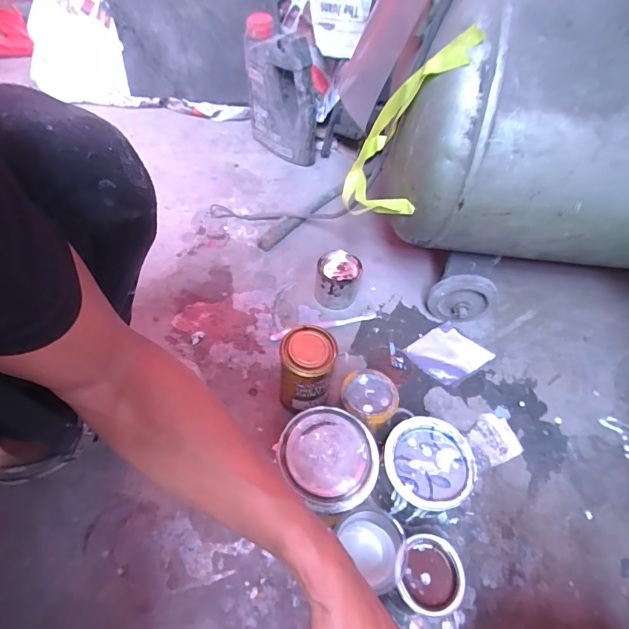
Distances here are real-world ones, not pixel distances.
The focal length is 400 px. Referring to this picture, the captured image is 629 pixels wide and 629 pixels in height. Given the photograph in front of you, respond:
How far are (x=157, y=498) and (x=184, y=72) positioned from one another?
999mm

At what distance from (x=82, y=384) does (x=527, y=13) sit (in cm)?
47.7

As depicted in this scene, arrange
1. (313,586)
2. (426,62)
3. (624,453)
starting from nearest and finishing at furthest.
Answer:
(313,586) → (426,62) → (624,453)

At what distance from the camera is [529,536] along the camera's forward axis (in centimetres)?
51.9

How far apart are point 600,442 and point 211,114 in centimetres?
109.8

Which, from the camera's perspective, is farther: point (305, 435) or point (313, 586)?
point (305, 435)

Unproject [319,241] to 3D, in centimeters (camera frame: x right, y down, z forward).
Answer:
(1.0, -14.5, 80.5)

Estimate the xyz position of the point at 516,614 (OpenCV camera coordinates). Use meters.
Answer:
(0.234, 0.348, 0.468)

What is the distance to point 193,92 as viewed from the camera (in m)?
1.068

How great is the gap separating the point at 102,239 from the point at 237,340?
394 millimetres

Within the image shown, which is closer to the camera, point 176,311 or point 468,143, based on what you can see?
point 468,143

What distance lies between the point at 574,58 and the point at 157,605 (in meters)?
0.699

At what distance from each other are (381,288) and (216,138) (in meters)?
0.604

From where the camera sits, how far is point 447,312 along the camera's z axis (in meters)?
0.687

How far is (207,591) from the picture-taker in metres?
0.464

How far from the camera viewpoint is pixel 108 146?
0.262 metres

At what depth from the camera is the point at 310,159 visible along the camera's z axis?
94.1 cm

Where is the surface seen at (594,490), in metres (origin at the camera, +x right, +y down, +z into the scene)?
(0.388, 0.245, 0.561)

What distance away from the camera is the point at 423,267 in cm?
77.4

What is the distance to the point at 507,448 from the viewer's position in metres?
0.578

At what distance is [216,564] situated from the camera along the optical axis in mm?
478

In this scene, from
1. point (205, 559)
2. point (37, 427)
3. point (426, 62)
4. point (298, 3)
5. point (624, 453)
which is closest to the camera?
point (37, 427)

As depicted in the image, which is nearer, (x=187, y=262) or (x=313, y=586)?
(x=313, y=586)
